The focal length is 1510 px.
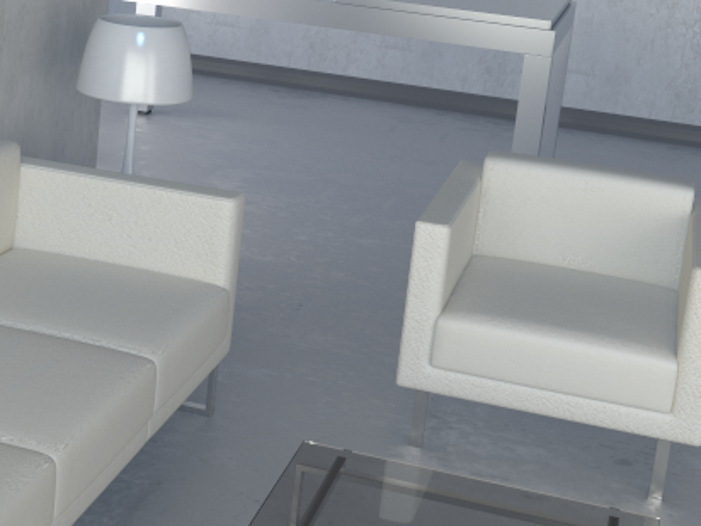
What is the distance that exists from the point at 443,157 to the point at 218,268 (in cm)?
358

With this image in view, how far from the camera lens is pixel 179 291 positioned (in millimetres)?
3737

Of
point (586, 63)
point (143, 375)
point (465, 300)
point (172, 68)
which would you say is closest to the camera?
point (143, 375)

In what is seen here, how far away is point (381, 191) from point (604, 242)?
230 centimetres

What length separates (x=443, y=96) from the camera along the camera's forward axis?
8.49 metres

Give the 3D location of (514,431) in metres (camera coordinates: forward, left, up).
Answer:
(4.17, -0.43, -0.44)

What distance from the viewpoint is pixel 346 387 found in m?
4.32

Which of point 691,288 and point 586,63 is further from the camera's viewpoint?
point 586,63

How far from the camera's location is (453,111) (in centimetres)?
849

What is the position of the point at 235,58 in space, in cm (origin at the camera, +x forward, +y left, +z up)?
(868, 66, 118)

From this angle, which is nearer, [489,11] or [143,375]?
[143,375]

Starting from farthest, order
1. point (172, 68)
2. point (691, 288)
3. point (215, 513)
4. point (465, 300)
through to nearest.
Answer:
point (172, 68)
point (465, 300)
point (691, 288)
point (215, 513)

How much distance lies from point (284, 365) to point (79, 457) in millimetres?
1550

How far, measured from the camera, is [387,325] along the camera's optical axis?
192 inches

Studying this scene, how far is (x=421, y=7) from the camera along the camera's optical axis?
19.7 ft

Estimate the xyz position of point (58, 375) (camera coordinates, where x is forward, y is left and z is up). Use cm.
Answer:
(313, 61, -24)

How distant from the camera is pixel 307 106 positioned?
818 cm

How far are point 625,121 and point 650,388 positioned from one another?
473 centimetres

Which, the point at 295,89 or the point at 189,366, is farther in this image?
the point at 295,89

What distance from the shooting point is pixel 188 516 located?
3.44 meters

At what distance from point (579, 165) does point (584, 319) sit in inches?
23.4

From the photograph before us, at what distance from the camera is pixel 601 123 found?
27.4ft

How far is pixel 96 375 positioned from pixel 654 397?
1406 mm
